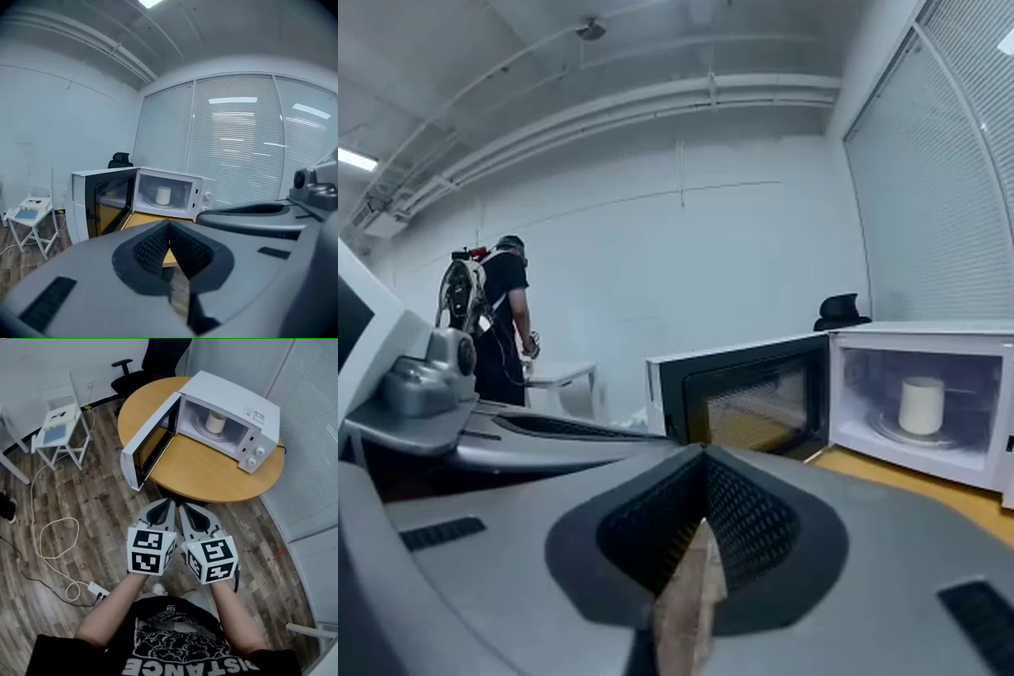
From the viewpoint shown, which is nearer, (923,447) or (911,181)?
(923,447)

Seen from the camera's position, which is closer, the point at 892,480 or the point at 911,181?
the point at 892,480

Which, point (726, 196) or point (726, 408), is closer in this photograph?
point (726, 408)

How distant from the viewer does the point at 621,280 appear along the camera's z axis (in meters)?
2.202

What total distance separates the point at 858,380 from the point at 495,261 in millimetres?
1862

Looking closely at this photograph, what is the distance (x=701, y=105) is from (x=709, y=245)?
4.004 feet

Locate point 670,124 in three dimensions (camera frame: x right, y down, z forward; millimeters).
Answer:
(-106, -2107, 2008)

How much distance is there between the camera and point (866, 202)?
136.2cm

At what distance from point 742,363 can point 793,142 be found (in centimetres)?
255.1

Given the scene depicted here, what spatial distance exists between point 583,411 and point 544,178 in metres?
2.480

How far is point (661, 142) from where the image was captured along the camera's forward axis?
6.711 feet

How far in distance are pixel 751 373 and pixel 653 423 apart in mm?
157

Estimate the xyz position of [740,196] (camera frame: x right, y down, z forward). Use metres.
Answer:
(0.550, -1.236, 1.942)

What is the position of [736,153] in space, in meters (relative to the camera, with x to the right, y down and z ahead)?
(0.520, -1.694, 1.921)

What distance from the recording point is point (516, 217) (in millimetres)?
2446

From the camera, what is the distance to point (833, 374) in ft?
1.440

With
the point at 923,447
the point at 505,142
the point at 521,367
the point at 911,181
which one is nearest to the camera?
the point at 923,447

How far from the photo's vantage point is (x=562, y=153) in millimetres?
2271

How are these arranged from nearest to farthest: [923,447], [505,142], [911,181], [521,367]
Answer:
[923,447] < [911,181] < [521,367] < [505,142]

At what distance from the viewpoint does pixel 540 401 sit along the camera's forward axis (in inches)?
74.18

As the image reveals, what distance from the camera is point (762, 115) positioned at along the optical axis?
1824 millimetres

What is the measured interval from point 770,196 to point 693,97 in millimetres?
1065

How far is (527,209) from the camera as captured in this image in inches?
94.82
